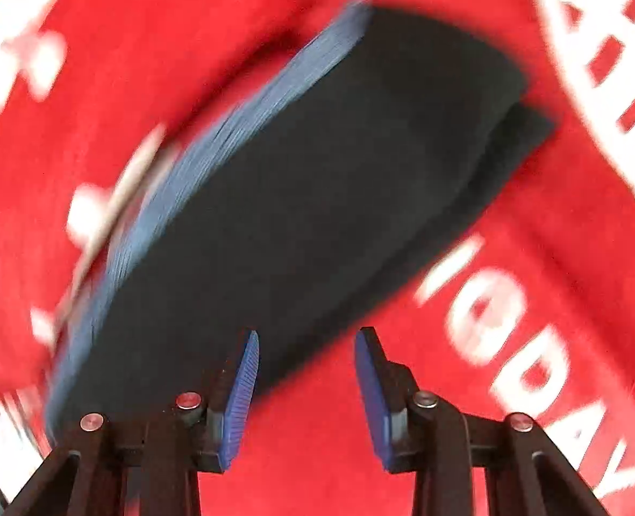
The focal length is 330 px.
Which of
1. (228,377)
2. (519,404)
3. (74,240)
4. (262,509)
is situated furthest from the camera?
(74,240)

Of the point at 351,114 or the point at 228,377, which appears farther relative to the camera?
the point at 351,114

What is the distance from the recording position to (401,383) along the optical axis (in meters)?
0.085

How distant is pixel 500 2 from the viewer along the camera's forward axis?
13.3 cm

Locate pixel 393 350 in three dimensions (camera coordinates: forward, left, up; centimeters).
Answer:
(15.3, -3.7, -4.4)

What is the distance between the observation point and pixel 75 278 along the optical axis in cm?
26.7

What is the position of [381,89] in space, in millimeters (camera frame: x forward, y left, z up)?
(172, -38, 97)

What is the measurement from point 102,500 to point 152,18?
270mm

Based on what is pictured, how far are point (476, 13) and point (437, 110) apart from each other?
79mm

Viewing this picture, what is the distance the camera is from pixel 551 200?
13.2 centimetres

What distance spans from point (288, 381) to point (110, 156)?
0.211 meters

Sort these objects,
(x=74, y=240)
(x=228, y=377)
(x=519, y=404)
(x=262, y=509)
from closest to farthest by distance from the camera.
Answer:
(x=228, y=377), (x=519, y=404), (x=262, y=509), (x=74, y=240)

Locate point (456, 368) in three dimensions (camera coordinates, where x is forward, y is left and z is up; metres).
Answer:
(0.139, -0.065, -0.052)

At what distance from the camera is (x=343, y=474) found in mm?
150

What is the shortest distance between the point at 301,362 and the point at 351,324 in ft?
0.115

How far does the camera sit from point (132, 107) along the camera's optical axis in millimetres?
201

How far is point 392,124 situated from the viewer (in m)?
0.168

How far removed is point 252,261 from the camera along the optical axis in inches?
7.66

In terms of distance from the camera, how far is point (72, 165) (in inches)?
8.22

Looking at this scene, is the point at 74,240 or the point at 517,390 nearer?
the point at 517,390

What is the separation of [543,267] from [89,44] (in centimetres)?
32.2

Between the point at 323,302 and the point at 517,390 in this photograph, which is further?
the point at 323,302

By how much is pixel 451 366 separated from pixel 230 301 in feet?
0.434
